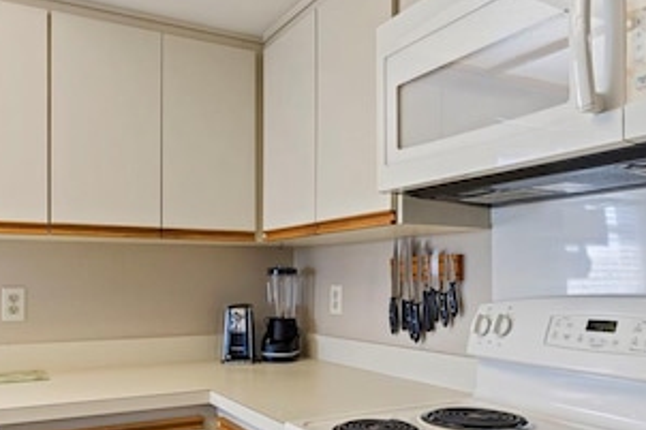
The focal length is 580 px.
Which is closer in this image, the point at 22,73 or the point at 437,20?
the point at 437,20

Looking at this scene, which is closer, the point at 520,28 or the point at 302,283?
the point at 520,28

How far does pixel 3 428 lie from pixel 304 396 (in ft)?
2.59

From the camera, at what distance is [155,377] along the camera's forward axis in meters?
1.86

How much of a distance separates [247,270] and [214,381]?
2.46ft

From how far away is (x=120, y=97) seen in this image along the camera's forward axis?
1964 millimetres

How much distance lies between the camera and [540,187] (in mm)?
1339

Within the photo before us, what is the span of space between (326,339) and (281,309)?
288mm

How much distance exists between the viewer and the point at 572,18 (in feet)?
3.28

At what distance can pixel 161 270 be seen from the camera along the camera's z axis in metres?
2.25

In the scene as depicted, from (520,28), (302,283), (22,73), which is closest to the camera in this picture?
(520,28)

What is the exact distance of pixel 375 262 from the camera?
2.05 meters

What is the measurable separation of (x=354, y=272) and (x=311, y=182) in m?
0.45

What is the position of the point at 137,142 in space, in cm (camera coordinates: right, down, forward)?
(-64, -24, 198)

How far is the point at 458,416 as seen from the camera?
1.30 meters

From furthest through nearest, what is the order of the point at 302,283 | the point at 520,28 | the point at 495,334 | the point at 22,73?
the point at 302,283
the point at 22,73
the point at 495,334
the point at 520,28

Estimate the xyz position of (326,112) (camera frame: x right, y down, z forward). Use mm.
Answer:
(1, -305, 1838)

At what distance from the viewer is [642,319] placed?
119cm

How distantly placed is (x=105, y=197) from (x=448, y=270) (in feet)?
3.69

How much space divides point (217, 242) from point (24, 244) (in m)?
0.69

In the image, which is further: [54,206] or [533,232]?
[54,206]

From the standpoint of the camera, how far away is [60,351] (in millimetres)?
1995

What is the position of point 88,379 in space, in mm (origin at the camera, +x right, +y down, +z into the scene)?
(-770, 542, 1799)
